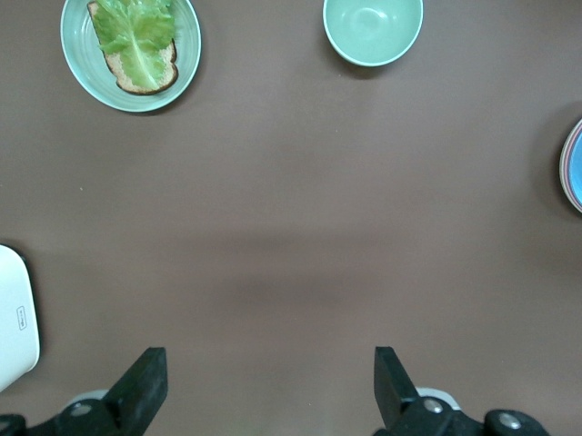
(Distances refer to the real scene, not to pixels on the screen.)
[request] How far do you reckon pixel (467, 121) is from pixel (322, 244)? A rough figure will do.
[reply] Somewhere around 30 centimeters.
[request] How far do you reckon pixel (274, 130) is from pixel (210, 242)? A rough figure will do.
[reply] Somewhere around 21 centimeters.
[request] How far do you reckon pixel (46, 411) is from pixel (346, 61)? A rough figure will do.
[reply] Somewhere around 80 centimeters.
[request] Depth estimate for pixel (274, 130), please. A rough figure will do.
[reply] Maybe 55 centimeters.
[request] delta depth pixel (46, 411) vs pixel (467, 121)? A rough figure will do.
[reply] The gap is 9 centimeters.
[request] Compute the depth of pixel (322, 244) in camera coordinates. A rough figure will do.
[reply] I'd estimate 58 centimeters.
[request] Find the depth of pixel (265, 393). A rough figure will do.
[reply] Somewhere near 63 centimeters.
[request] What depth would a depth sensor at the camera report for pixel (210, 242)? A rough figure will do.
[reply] 58 centimeters from the camera.
